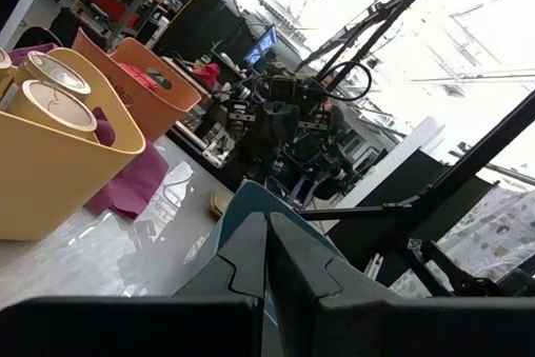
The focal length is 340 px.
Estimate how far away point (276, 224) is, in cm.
9.4
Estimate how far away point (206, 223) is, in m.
0.549
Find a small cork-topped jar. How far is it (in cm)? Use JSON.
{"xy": [43, 104], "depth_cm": 24.2}
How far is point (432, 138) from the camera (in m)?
4.621
